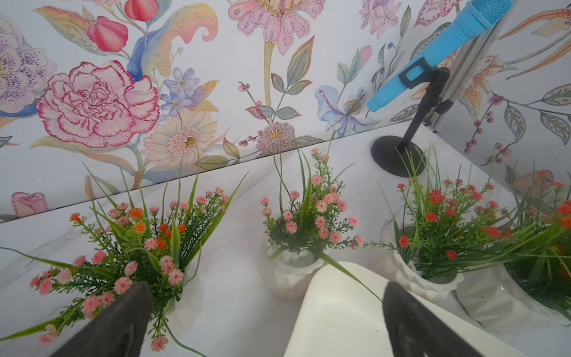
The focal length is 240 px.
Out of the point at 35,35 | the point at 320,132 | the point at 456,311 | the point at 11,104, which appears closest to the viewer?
the point at 35,35

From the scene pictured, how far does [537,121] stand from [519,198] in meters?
0.160

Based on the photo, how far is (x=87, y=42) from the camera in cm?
26.6

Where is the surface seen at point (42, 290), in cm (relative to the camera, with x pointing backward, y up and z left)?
(-17.0, -7.8, 18.3)

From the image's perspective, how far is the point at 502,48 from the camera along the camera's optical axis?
0.529m

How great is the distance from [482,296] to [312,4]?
437mm

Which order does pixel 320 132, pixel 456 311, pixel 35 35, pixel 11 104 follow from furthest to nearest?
pixel 320 132 > pixel 456 311 > pixel 11 104 > pixel 35 35

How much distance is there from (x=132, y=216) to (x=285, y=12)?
326 mm

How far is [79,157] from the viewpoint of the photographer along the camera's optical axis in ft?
1.165

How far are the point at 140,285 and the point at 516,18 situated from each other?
29.12 inches

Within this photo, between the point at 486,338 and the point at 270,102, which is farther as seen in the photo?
the point at 270,102

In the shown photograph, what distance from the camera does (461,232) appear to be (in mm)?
274

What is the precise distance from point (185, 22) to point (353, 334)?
0.436 metres

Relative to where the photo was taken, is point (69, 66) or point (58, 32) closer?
point (58, 32)

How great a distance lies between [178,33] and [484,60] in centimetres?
65.0

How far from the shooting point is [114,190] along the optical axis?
424 mm

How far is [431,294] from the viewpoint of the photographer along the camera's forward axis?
302 millimetres

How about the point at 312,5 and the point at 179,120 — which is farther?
the point at 179,120

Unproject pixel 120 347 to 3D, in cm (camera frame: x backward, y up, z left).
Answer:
(-8.0, -5.4, 5.7)

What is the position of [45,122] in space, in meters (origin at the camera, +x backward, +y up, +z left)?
(-0.303, 0.073, 0.336)

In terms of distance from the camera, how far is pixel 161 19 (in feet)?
0.924

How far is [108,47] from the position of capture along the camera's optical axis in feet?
0.911

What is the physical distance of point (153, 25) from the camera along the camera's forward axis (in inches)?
11.12
